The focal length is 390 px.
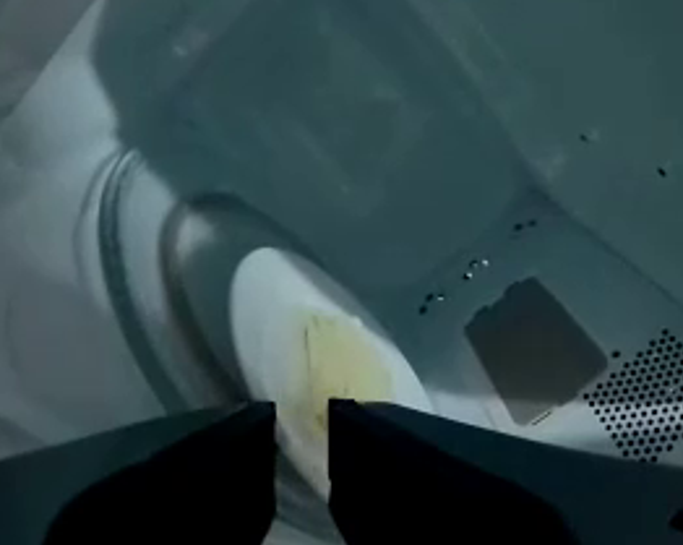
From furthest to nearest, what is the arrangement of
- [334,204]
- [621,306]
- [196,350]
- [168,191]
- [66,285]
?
1. [334,204]
2. [621,306]
3. [168,191]
4. [196,350]
5. [66,285]

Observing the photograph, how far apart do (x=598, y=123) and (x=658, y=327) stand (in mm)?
126

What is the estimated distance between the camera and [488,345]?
0.962 feet

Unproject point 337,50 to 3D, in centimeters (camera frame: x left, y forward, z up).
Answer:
(0.1, 24.5, 15.2)

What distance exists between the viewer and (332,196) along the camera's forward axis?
30.3cm

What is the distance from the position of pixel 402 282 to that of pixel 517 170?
14.1 cm

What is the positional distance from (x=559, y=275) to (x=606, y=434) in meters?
0.120

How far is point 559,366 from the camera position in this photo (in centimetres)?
24.5

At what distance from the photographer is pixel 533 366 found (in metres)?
0.259

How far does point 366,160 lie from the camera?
11.60 inches

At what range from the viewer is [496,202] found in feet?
1.101

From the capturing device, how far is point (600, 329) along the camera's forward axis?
9.27 inches

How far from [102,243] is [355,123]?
203 millimetres

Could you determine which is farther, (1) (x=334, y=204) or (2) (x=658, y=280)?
(1) (x=334, y=204)

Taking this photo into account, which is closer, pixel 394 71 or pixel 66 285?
pixel 66 285

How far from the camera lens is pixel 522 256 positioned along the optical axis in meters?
0.313

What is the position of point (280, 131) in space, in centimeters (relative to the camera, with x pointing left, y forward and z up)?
(4.4, 27.0, 10.2)
